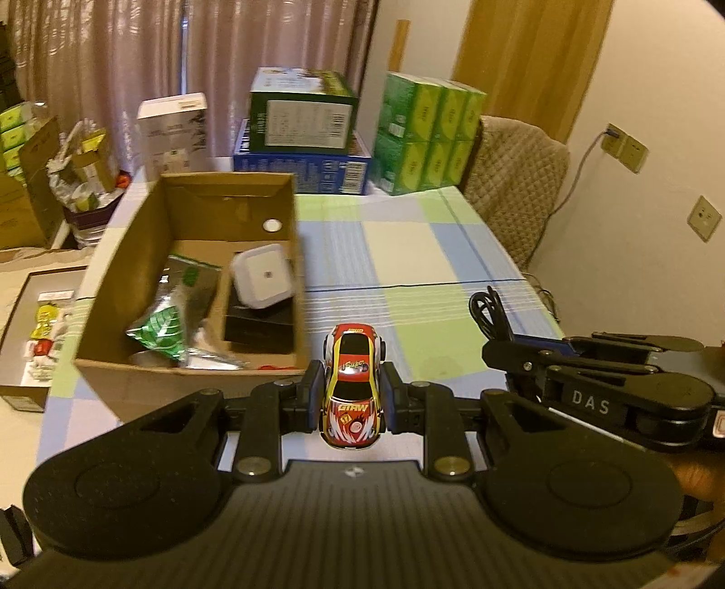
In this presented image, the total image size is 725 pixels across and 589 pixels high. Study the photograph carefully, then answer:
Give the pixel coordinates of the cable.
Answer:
[487, 311]

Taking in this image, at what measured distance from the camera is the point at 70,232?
949 mm

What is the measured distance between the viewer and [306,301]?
1.592 ft

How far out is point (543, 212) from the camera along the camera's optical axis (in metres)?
1.021

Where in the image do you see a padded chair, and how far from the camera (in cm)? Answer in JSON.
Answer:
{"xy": [517, 181], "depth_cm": 92.8}

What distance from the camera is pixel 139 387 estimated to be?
0.782 feet

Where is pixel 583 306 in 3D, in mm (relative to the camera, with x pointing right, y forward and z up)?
(765, 939, -66)

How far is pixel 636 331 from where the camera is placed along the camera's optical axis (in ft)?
2.404

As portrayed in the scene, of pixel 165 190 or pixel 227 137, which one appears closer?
pixel 165 190

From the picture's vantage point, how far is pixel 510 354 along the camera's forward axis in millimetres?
189

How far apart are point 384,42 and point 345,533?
57.81 inches

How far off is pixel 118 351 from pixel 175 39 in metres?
1.441

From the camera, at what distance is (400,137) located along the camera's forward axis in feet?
2.113

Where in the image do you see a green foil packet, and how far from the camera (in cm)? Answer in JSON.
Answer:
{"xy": [177, 308], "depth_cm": 37.0}

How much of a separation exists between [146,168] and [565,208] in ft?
3.992

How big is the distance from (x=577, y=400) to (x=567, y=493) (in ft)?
0.313

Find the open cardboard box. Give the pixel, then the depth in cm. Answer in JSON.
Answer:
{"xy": [136, 254], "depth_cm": 36.7}

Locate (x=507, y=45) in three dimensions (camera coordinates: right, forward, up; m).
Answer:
(0.408, 0.661, 0.641)

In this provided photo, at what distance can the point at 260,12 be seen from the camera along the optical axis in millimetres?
1083

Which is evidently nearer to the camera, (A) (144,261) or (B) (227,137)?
(A) (144,261)

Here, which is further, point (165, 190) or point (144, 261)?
point (165, 190)
